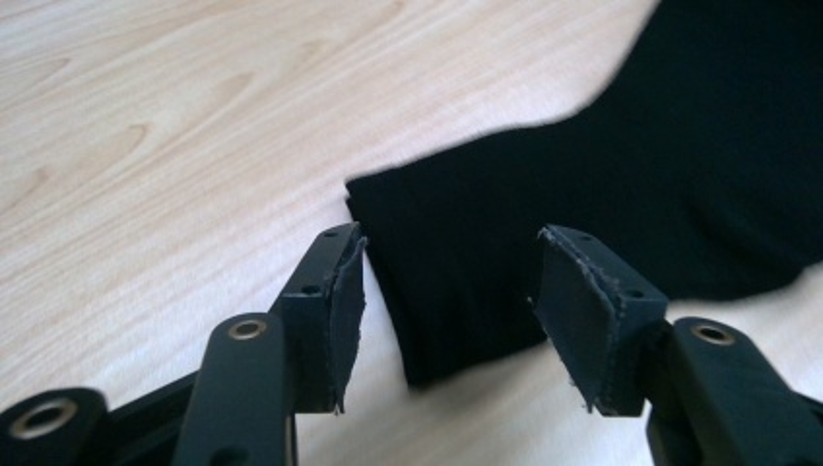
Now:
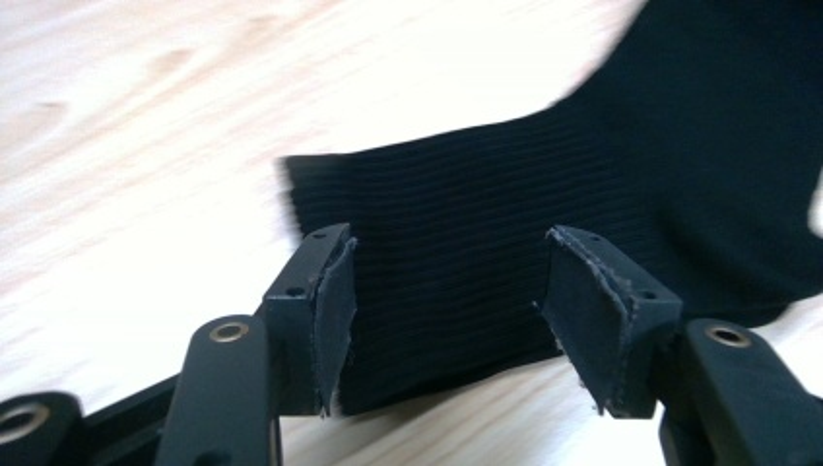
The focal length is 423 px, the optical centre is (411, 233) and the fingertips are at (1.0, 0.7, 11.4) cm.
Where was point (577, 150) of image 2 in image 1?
[603, 150]
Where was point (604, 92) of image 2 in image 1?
[625, 98]
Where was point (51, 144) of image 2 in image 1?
[140, 159]
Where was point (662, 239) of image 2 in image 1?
[686, 222]
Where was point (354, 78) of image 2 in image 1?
[399, 92]
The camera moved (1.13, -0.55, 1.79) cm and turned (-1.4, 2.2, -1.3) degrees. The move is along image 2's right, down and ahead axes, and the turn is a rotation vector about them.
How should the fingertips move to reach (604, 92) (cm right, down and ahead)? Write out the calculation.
In image 1: (625, 98)
Lens distortion: small
Without the rotation = (625, 98) rotated by (1.4, -2.2, 1.3) degrees = (610, 94)
Parallax in x = 610 - 604 = 6 px, too small to triangulate
Estimated depth ≈ 16.2 cm
Right of the camera = (x - centre x) * depth / focal length = (604 - 411) * 16.2 / 423 = 7.4 cm
Down from the camera = (y - centre y) * depth / focal length = (92 - 233) * 16.2 / 423 = -5.4 cm
Offset = (right, down, depth) - fingertips = (7.4, -5.4, 16.2) - (1.0, 0.7, 11.4) = (6.4, -6.1, 4.8) cm
Is that point where the fingertips would close? no
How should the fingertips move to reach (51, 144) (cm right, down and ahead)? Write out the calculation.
In image 1: (140, 159)
Lens distortion: small
Without the rotation = (140, 159) rotated by (1.4, -2.2, 1.3) degrees = (117, 140)
Parallax in x = 117 - 51 = 66 px
Pixels from centre = 117 - 411 = -294 px
Depth = (focal length * move right - pixels from centre * move ahead) / parallax = (423 * 1.13 - (-294) * 1.79) / 66 = (477.99 - (-526.26)) / 66 = 1004.25 / 66 = 15.2 cm
Right of the camera ≈ -13.1 cm
Down from the camera ≈ -3.2 cm
Offset = (right, down, depth) - fingertips = (-13.1, -3.2, 15.2) - (1.0, 0.7, 11.4) = (-14.1, -3.9, 3.8) cm
Is that point where the fingertips would close? no
